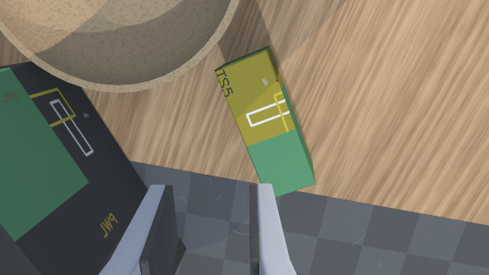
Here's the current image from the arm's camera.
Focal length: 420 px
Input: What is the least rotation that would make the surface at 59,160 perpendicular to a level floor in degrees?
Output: 0 deg.
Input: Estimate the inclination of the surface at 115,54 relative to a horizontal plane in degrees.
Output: 36 deg.
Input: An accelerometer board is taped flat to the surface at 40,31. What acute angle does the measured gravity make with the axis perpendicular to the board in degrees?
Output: 59 deg.
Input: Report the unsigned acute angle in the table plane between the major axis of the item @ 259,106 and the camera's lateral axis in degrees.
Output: 68 deg.
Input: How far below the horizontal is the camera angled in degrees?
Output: 74 deg.
